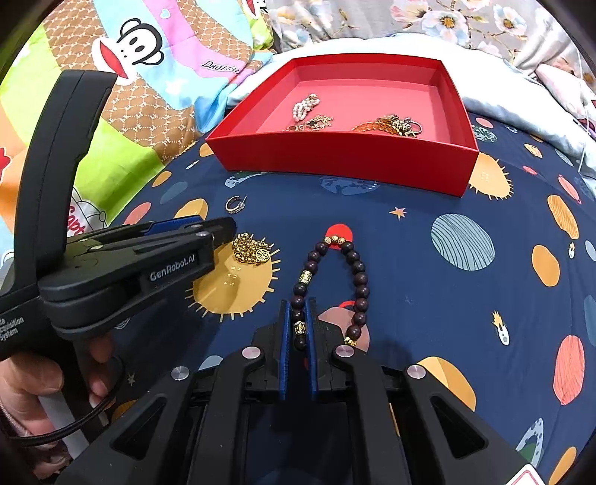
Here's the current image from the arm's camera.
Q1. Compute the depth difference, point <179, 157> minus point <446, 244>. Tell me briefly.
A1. 194 millimeters farther.

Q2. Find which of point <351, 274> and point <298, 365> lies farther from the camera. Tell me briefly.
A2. Point <351, 274>, by depth.

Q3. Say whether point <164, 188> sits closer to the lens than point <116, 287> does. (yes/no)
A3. No.

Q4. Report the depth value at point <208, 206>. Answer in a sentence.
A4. The camera is 208 millimeters from point <208, 206>.

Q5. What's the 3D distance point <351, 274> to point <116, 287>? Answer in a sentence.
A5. It comes to 120 millimeters.

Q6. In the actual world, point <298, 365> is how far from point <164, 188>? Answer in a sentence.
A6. It comes to 278 millimeters.

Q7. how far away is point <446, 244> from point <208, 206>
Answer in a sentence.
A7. I get 204 millimeters.

